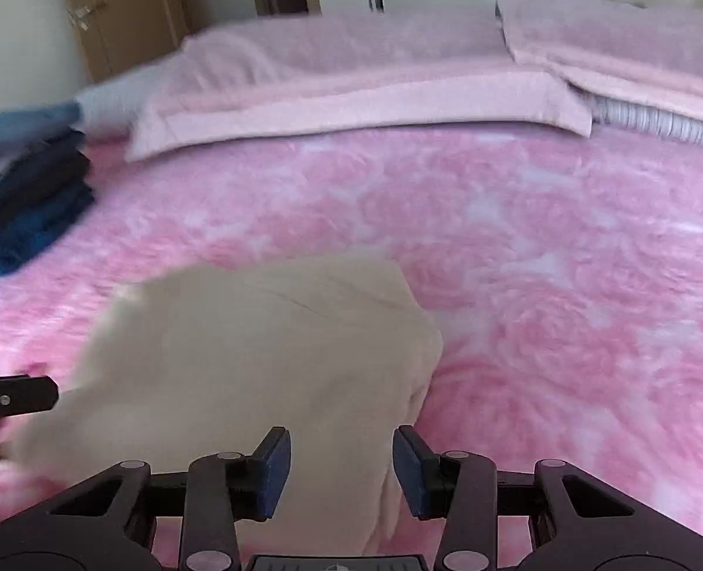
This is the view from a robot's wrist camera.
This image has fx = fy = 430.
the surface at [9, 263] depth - 18.6 inches
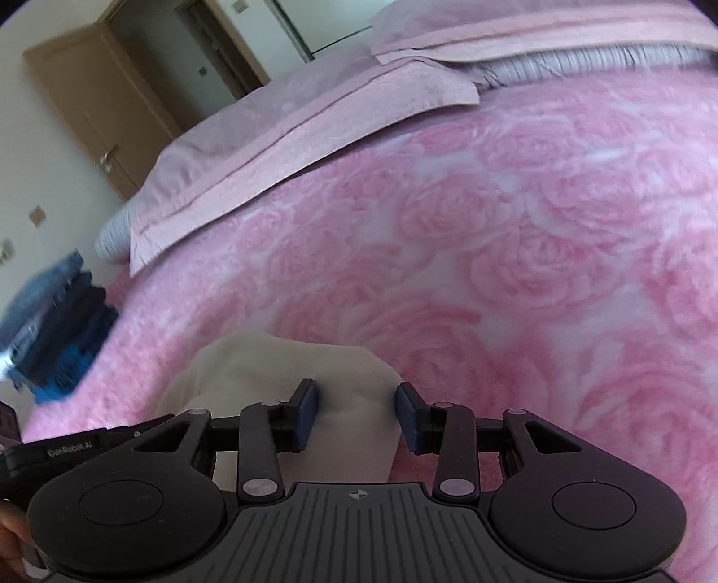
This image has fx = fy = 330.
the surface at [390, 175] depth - 15.5 inches
